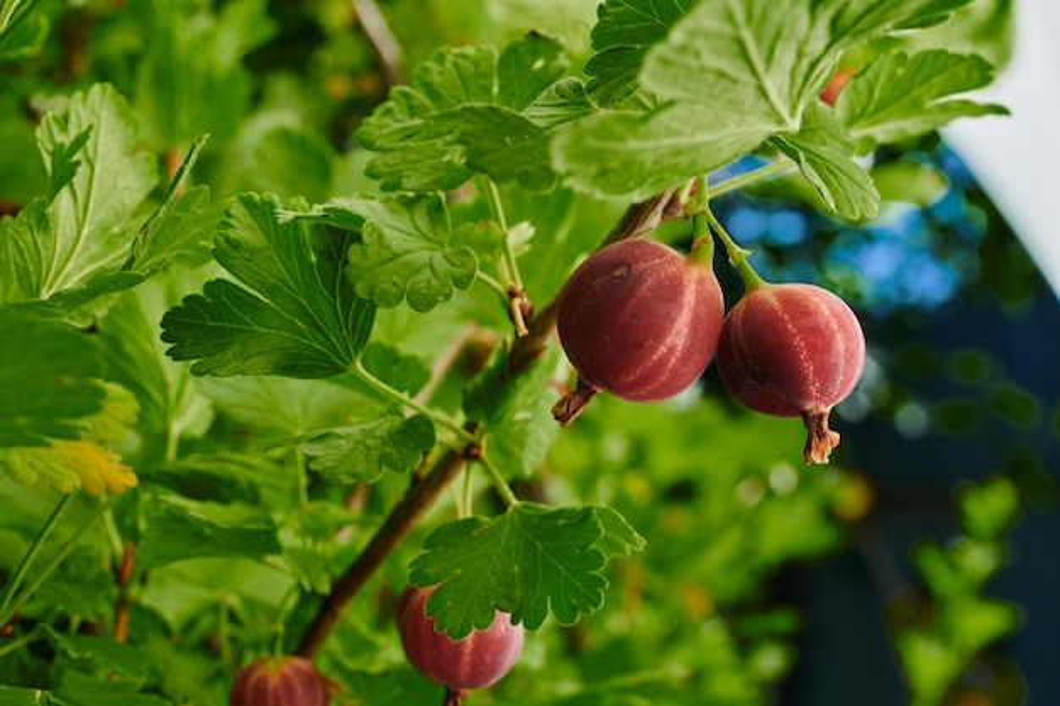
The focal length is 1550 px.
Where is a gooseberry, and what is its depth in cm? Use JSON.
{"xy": [637, 324], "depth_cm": 17.9}
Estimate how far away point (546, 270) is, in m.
0.236
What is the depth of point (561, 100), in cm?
18.2
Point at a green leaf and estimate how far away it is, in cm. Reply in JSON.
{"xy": [652, 148], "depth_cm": 15.6}
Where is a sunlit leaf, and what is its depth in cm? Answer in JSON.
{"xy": [273, 302], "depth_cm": 20.0}
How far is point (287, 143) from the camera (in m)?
0.290
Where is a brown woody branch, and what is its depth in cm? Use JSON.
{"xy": [458, 457], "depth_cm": 22.4}
